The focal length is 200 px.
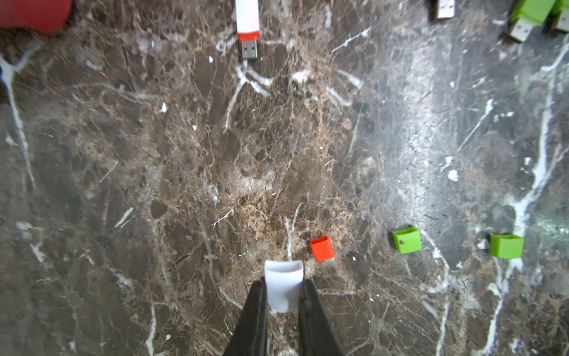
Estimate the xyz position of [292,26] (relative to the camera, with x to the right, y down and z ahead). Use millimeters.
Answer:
(8, -115, 162)

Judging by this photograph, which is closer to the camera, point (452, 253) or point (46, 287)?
point (452, 253)

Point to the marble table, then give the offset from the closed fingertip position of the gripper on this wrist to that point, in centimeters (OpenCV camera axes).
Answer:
(154,169), offset (-11.6, -5.8, 8.7)

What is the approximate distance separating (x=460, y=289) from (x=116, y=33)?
36.5 cm

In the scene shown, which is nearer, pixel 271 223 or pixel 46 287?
pixel 271 223

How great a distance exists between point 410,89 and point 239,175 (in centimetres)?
15.7

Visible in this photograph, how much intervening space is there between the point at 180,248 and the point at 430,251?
0.741ft

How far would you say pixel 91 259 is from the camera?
0.195 meters

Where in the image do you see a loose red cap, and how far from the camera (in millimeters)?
[322,249], 172 millimeters

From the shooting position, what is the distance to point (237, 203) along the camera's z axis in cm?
18.0

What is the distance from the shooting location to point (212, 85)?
17.1cm

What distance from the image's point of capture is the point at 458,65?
6.18 inches

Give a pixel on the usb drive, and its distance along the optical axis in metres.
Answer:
(247,18), 0.156 metres

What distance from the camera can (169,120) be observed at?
17.6 cm

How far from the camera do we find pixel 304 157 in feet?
0.565

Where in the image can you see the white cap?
(282, 273)

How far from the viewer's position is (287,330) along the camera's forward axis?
190mm

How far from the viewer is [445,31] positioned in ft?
0.509

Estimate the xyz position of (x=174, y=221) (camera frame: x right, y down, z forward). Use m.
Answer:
(-0.100, 0.038, 0.186)

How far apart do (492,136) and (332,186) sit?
5.21 inches
